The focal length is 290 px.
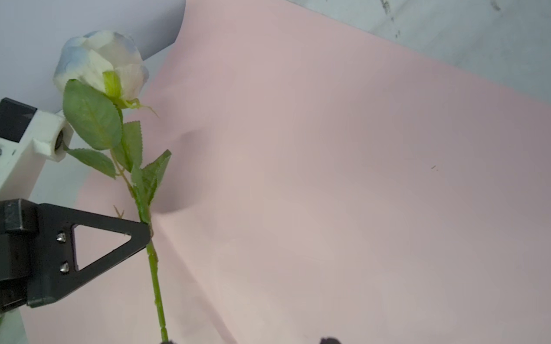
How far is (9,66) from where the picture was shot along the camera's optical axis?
16.13 inches

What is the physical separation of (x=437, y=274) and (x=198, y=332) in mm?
198

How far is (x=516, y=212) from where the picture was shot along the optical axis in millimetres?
189

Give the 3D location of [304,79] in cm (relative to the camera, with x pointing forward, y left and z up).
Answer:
(27.7, -2.5, 7.9)

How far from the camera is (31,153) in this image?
0.678ft

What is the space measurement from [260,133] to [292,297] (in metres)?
0.141

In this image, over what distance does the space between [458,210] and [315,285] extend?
0.107 metres

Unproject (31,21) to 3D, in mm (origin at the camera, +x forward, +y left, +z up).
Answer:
(352, 312, 181)

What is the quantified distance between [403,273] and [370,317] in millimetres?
36

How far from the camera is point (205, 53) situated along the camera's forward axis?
0.347 meters

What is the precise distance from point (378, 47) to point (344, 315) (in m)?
0.198

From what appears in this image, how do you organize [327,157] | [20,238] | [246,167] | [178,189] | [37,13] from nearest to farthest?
1. [20,238]
2. [327,157]
3. [246,167]
4. [178,189]
5. [37,13]

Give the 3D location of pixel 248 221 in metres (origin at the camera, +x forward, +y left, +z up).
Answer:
(0.262, 0.025, -0.043)

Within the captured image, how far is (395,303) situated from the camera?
200mm

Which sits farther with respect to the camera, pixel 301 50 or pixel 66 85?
pixel 301 50

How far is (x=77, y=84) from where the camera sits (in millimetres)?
185

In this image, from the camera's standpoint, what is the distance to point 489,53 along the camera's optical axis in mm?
219

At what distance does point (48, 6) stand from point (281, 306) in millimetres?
418

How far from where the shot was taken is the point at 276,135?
27.4 cm

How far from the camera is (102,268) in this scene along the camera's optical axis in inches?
7.96

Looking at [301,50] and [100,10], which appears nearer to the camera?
[301,50]

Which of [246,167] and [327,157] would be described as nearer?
[327,157]

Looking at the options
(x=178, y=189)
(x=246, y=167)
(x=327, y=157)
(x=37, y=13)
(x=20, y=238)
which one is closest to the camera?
(x=20, y=238)
